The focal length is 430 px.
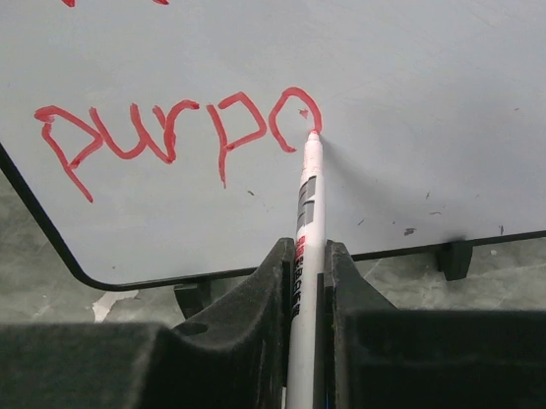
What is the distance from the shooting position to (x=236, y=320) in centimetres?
8.5

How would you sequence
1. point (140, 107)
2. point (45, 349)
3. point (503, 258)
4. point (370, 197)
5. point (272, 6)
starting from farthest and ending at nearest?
1. point (503, 258)
2. point (370, 197)
3. point (140, 107)
4. point (272, 6)
5. point (45, 349)

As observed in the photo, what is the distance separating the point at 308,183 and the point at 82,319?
0.185 metres

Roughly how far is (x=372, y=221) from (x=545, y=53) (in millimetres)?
115

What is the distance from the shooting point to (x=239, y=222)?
0.225 meters

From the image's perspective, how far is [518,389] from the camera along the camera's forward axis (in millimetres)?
29

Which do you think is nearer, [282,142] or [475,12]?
[475,12]

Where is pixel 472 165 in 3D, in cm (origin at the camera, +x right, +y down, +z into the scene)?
(10.1, -2.0, 20.5)

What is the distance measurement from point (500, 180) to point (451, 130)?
48 mm

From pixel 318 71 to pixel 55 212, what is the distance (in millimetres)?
140

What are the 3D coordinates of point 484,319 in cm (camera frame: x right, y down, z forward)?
(1.7, 0.9, 3.3)

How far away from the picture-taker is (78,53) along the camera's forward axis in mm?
164

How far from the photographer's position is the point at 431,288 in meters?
0.268

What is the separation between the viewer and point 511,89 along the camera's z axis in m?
0.177

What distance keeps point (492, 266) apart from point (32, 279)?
0.949ft

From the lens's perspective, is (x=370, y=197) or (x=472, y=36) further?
(x=370, y=197)

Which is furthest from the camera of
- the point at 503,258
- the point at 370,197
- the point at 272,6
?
the point at 503,258

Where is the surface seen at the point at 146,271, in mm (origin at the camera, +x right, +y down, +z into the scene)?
(-68, 37, 245)

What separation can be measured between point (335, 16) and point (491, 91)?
0.259 feet

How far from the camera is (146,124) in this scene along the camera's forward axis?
18.5cm

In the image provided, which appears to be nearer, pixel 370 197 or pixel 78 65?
pixel 78 65

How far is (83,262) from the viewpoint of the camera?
237mm

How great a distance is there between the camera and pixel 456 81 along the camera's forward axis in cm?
17.4
